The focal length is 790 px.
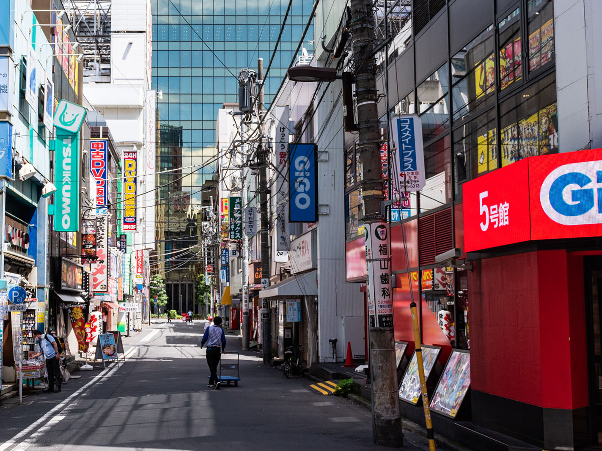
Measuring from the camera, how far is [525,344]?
12550 millimetres

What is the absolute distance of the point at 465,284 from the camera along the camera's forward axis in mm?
16245

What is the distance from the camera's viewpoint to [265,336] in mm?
36482

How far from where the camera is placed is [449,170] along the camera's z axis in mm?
17382

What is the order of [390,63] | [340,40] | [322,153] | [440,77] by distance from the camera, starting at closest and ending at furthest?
[440,77] → [390,63] → [340,40] → [322,153]

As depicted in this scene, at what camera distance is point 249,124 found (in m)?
50.9

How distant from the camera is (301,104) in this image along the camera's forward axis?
3496cm

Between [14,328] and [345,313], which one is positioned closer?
[14,328]

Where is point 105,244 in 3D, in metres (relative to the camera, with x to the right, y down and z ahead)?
(-13.26, 1.30, 52.70)

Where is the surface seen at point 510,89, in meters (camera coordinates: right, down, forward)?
(3.56, -2.35, 14.38)

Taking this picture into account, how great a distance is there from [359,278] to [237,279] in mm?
41134

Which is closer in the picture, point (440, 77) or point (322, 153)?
point (440, 77)

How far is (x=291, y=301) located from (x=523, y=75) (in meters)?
20.1

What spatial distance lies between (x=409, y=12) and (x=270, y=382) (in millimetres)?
12219

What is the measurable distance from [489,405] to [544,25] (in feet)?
20.7

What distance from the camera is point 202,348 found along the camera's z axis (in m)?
47.9

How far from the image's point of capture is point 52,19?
3179 centimetres

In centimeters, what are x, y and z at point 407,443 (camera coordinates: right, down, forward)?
(180, 378, 1411)

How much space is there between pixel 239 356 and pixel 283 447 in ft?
93.8

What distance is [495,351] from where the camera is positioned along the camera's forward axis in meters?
13.9

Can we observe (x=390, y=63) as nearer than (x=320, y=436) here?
No

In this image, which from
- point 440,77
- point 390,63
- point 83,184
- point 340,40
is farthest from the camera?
point 83,184

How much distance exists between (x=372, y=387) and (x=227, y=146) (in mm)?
59056
